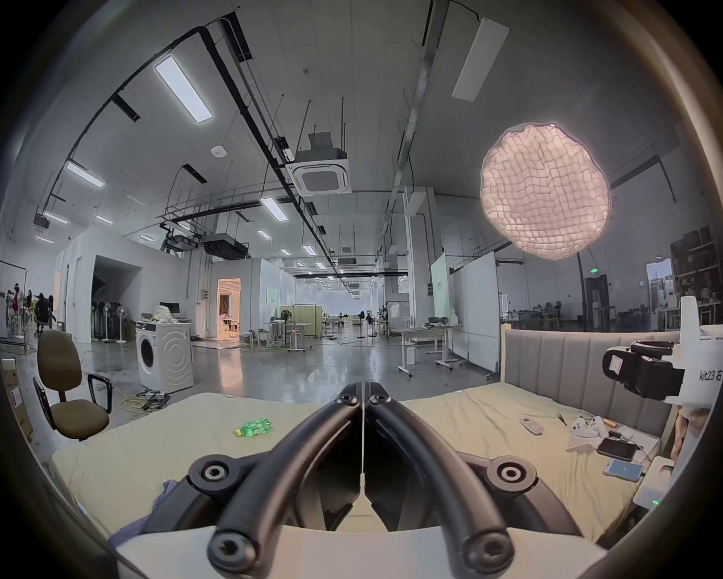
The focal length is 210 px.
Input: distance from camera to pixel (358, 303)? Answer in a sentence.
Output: Seen from the camera, pixel (358, 303) lies at a depth of 785.0 cm.
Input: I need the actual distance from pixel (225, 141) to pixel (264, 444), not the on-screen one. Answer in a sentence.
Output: The estimated distance from pixel (264, 444) to pixel (225, 141) is 620.1 cm.
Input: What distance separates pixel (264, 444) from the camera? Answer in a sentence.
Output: Seen from the camera, pixel (264, 444) lies at a depth of 62.3 cm.
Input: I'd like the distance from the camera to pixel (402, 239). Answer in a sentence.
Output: Looking through the camera, pixel (402, 239) is about 769.0 cm away.
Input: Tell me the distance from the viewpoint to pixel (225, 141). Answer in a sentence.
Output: The range from the camera to pixel (225, 141) is 381.4 cm.
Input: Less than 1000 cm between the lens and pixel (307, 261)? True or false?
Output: True.
